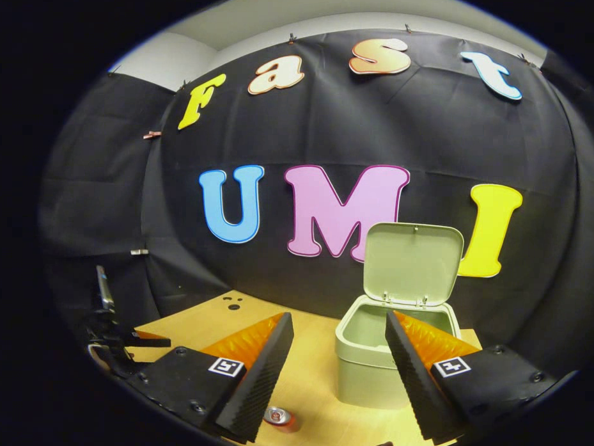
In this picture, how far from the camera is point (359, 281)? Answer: ~0.595 m
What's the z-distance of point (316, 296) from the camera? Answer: ~0.709 m
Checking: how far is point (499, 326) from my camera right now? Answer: ~0.373 m
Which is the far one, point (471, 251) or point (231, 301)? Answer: point (231, 301)
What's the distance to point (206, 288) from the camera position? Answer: ~0.980 m
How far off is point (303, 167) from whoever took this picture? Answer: ~0.576 m
